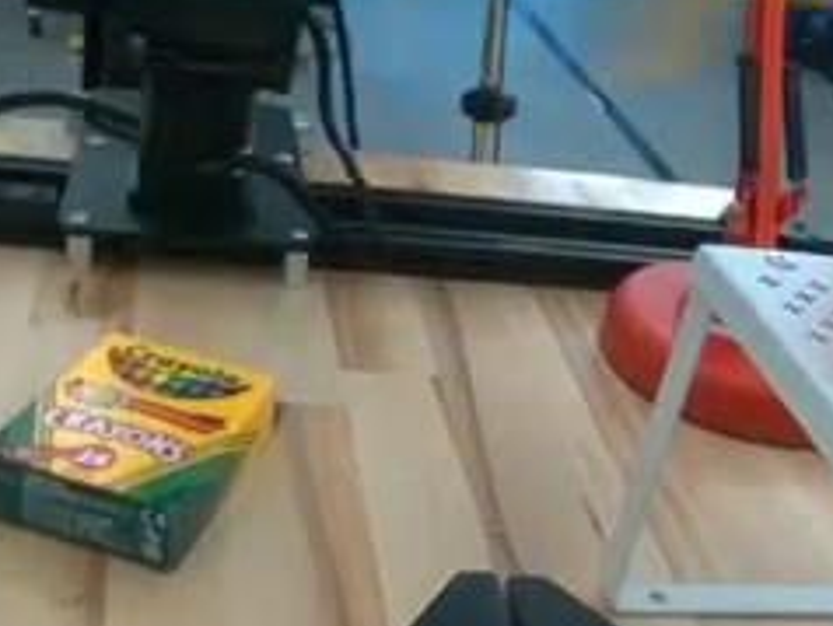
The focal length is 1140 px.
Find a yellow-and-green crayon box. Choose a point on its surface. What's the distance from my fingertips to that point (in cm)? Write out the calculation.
Where the fingertips would meet: at (520, 618), depth ~ 10.9 cm
Yellow-and-green crayon box: at (113, 463), depth ~ 38.6 cm
Forward = object depth - fingertip depth = 38.6 - 10.9 = 27.7 cm
Right of the fingertips ~ -11.2 cm
Down from the fingertips ~ -0.6 cm
Distance = sqrt(forward**2 + right**2 + down**2) = sqrt(27.7**2 + (-11.2)**2 + (-0.6)**2) = 29.9 cm
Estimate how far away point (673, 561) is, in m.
0.438
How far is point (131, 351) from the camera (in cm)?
45.0
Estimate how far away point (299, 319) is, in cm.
55.3
